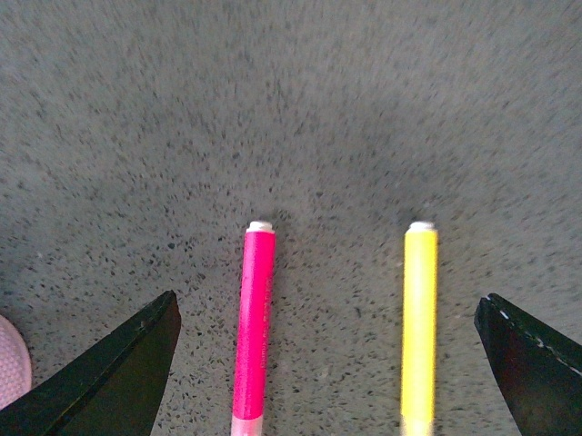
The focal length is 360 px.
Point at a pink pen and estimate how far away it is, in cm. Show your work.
Location: (259, 238)
Edge pixels: (239, 328), (269, 330)
Apparent size = sqrt((269 - 239)**2 + (330 - 328)**2) = 30 px
Actual size ~ 1.5 cm
Distance = focal length * actual size / apparent size = 360 * 1.5 / 30 = 18.0 cm
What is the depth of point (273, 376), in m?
0.184
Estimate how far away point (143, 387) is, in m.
0.081
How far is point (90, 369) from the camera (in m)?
0.068
